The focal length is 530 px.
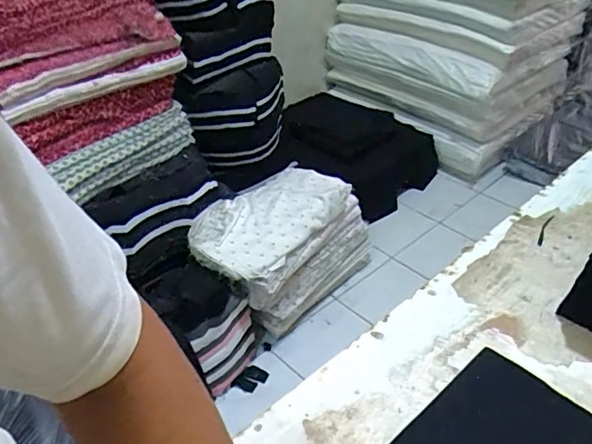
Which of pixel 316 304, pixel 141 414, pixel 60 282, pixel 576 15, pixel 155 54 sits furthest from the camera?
pixel 576 15

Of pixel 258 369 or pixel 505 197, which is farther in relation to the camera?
pixel 505 197

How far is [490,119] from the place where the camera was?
6.992ft

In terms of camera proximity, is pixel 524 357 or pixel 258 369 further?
pixel 258 369

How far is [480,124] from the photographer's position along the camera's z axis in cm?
216.3

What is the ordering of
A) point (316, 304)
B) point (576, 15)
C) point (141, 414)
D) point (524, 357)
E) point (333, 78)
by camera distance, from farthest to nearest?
point (333, 78)
point (576, 15)
point (316, 304)
point (524, 357)
point (141, 414)

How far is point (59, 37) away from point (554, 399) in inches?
54.56

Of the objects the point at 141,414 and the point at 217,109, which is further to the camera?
the point at 217,109

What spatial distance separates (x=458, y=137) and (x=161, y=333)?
2.16 m

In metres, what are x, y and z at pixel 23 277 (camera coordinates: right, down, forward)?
(-0.126, 0.026, 0.247)

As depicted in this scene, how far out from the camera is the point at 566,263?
693mm

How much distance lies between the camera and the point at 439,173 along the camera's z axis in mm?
2296

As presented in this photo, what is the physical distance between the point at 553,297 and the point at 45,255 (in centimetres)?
58.7

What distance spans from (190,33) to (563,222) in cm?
150.2

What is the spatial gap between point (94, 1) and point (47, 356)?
1368mm

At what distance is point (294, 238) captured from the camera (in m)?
1.51

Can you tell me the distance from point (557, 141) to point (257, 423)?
2054mm

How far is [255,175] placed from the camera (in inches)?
91.50

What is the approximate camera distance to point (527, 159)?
2.10m

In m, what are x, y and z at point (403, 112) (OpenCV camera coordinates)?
(0.502, -0.510, 2.463)

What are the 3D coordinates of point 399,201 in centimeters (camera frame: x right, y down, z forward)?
(41.7, -8.3, 212.8)

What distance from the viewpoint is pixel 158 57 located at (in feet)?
4.87

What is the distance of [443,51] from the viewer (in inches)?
82.77
